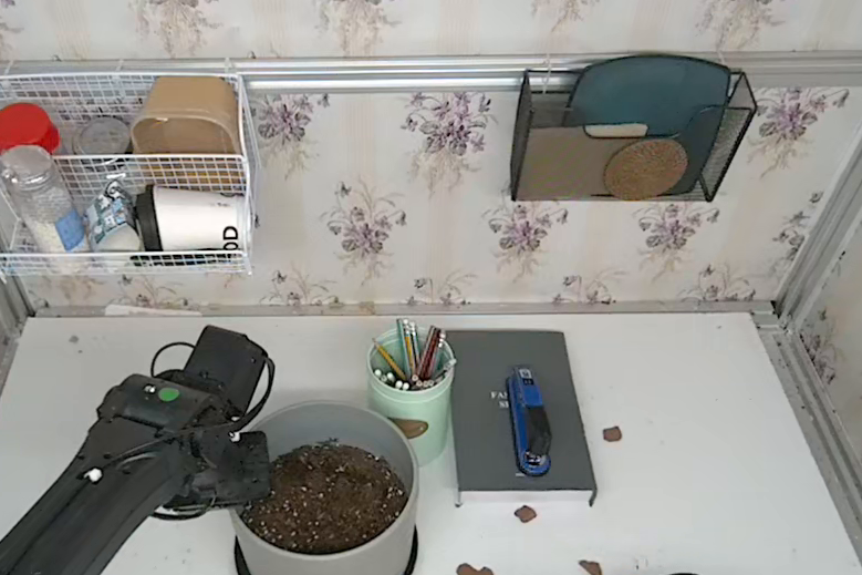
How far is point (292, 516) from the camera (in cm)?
88.6
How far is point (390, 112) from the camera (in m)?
1.041
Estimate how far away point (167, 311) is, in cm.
125.3
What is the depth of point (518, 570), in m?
0.956
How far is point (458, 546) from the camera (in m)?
0.989
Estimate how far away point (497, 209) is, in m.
1.154
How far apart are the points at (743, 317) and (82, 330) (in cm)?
100.8
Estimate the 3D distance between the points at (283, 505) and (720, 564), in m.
0.522
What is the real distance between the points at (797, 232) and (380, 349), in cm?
66.7
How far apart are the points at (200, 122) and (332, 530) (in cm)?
47.3
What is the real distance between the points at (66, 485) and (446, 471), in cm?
61.1
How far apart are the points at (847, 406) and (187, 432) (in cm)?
99.5
